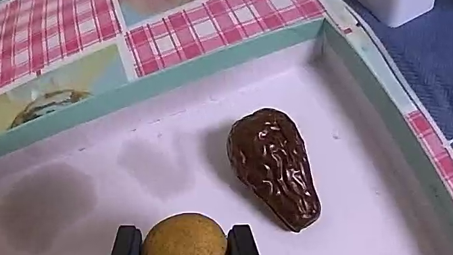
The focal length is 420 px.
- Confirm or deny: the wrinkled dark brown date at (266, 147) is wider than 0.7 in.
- Yes.
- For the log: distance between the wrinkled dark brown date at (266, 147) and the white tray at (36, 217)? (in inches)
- distance from the wrinkled dark brown date at (266, 147) to the white tray at (36, 217) is roughly 5.0 in
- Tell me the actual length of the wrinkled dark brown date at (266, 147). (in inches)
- Measured end to end, the wrinkled dark brown date at (266, 147) is approximately 2.1 in.
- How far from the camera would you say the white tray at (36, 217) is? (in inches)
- The distance from the camera to the white tray at (36, 217) is 8.4 in.
